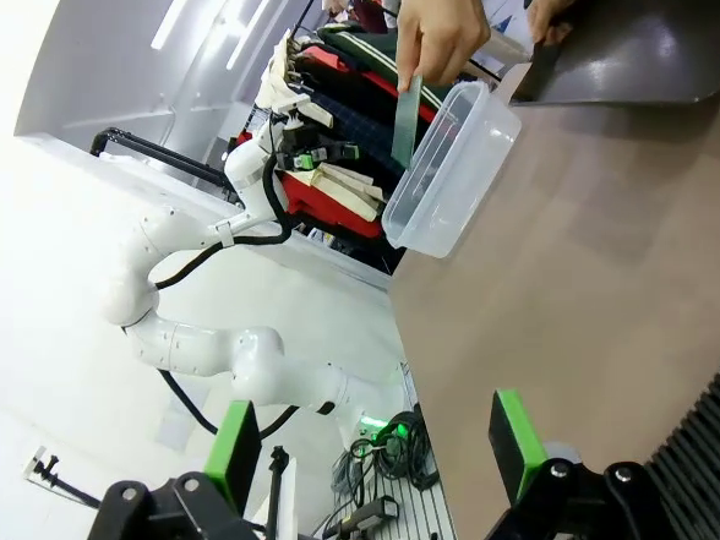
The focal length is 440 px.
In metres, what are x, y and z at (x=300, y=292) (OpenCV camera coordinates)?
(-0.270, 0.099, 1.994)

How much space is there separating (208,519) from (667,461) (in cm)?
29.3

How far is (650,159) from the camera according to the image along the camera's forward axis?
0.38 m

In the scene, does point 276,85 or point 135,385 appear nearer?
point 276,85

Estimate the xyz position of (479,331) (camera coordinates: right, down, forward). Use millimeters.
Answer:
(161, 82, 578)

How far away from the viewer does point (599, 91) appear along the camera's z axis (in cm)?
40.8

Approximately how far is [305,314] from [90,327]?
1.17 metres

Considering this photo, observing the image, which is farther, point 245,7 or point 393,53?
point 245,7

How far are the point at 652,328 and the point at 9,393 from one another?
10.808 feet

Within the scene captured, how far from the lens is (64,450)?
232.2cm

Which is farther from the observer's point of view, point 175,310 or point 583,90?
point 175,310

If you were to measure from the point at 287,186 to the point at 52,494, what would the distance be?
7.893 ft

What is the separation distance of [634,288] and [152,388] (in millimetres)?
2345

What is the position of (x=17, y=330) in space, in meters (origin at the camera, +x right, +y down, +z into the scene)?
(-1.996, 0.336, 2.012)

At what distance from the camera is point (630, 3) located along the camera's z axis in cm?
40.6

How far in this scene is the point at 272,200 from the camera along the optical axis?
0.84 m

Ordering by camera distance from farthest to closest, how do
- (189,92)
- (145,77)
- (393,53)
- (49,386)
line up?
(189,92), (145,77), (49,386), (393,53)

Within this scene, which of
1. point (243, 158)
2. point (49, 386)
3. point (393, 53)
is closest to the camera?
point (243, 158)

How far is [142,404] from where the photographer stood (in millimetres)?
2194

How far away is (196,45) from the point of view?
353.8cm

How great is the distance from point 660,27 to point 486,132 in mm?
365

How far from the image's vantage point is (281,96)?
182.0 cm

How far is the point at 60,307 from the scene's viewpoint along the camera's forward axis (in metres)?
1.96
